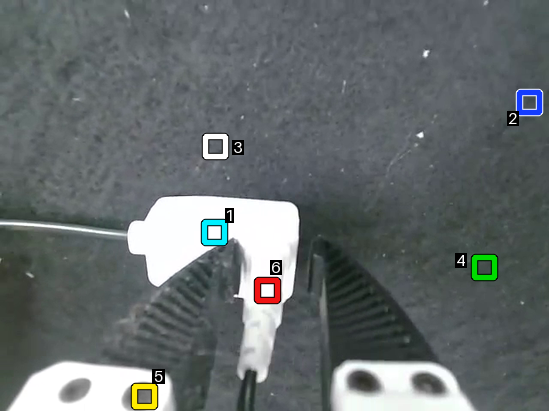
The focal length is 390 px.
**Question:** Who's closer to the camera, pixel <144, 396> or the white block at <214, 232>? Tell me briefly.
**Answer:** Looks like pixel <144, 396>.

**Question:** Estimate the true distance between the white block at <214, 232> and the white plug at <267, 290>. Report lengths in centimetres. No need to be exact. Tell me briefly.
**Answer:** 3 centimetres or so.

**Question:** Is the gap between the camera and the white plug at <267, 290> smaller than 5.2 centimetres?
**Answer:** no

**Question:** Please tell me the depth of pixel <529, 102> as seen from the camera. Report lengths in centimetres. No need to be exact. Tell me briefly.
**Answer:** It's about 11 centimetres away.

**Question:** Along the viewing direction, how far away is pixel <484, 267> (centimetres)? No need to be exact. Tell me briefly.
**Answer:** Somewhere near 14 centimetres.

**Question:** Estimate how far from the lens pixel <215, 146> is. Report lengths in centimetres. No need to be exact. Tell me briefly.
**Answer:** About 12 centimetres.

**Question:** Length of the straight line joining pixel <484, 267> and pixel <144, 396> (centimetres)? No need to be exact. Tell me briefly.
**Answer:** ~12 centimetres

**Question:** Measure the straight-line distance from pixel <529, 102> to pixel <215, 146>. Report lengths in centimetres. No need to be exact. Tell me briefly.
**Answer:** I'd say 9 centimetres.

